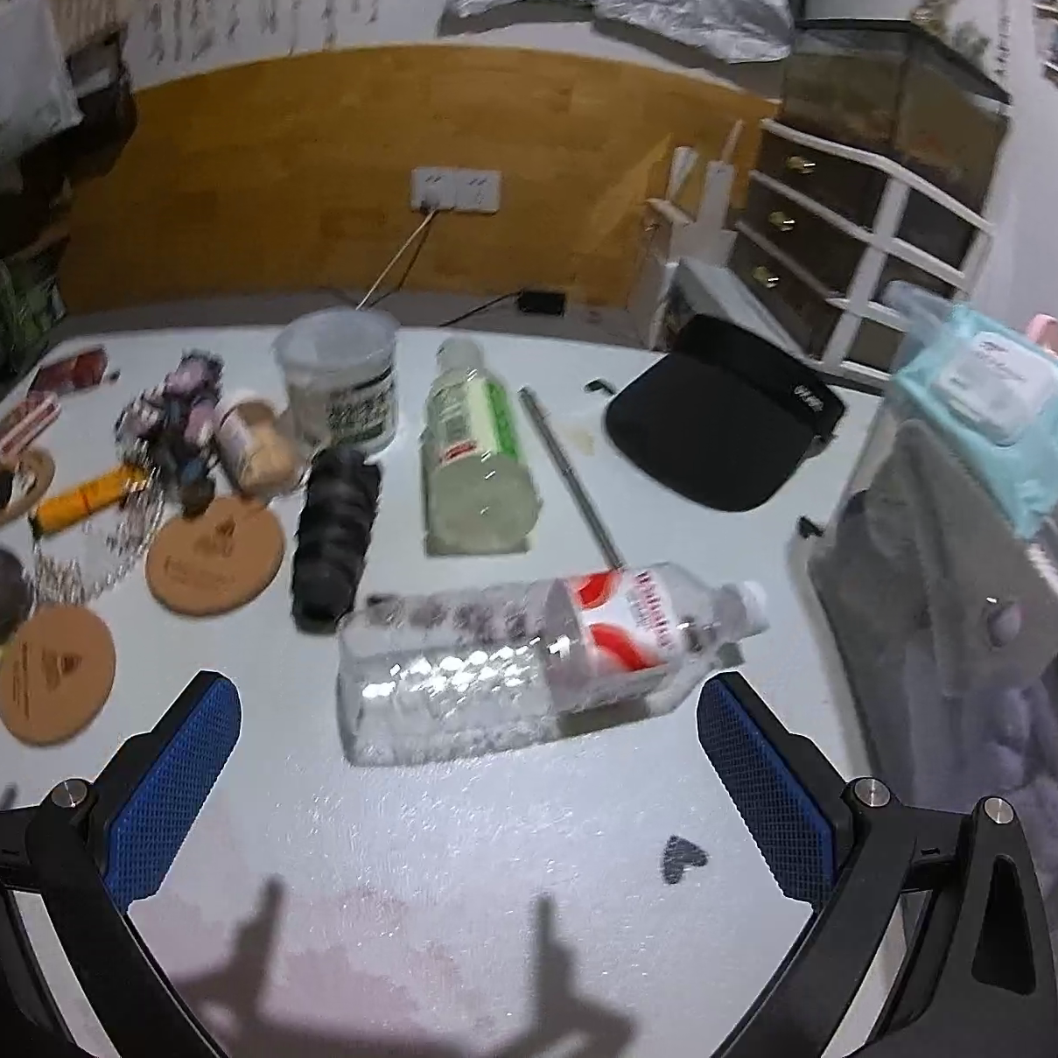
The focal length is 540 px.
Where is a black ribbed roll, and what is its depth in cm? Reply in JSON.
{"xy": [332, 534], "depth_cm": 29.1}
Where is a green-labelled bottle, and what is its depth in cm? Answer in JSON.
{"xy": [477, 464], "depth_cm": 30.6}
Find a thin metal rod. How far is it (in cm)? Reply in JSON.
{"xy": [569, 477], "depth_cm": 38.6}
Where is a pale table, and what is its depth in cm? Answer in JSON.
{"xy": [468, 884], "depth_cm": 20.4}
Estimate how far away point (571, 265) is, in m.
1.004
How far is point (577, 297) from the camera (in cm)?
105.3
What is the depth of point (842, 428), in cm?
47.4
